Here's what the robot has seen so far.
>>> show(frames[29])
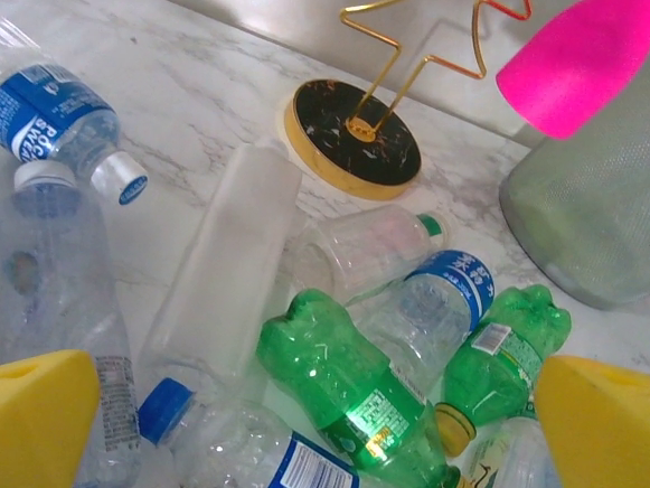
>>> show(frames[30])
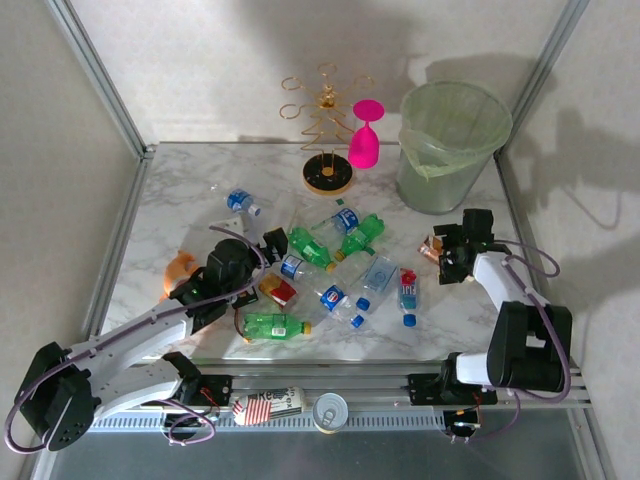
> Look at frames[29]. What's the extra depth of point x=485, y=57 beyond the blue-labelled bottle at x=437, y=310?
263 millimeters
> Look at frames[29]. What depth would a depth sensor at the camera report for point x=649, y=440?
67 millimeters
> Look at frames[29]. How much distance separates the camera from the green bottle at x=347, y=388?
247 millimeters
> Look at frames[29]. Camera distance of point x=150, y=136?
349 millimeters
